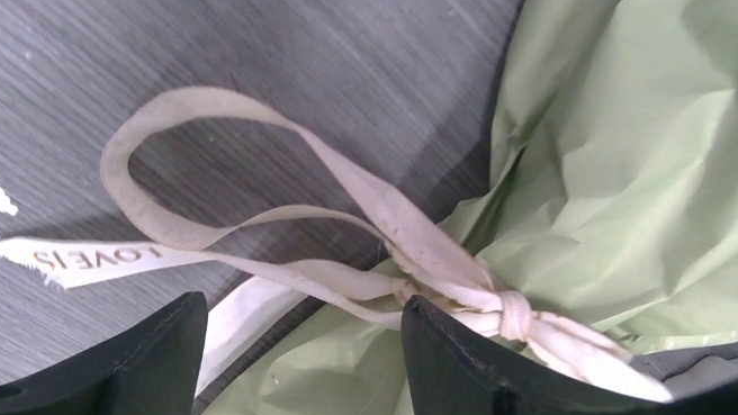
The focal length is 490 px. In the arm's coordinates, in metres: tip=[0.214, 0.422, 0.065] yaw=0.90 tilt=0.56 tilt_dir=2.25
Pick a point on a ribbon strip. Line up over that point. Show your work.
Ribbon strip: at (447, 277)
Where the gripper would land: (291, 274)
Offset right in the picture ≈ 0.046 m
Offset up in the picture ≈ 0.006 m
Picture right, in the arm's axes = (cos(yaw), sin(yaw)) = (cos(0.90), sin(0.90)) = (0.622, 0.783)
Picture up, in the arm's axes = (-sin(yaw), cos(yaw)) = (-0.783, 0.622)
Move = offset right × picture right + offset up × picture up = 0.046 × (0.622, 0.783) + 0.006 × (-0.783, 0.622) = (0.024, 0.040) m
Goal = tip + move = (0.214, 0.422) + (0.024, 0.040) = (0.238, 0.462) m
Distance to move = √(0.024² + 0.040²) = 0.047 m
Lined up already (within 0.02 m)? 0.047 ≥ 0.02, so no
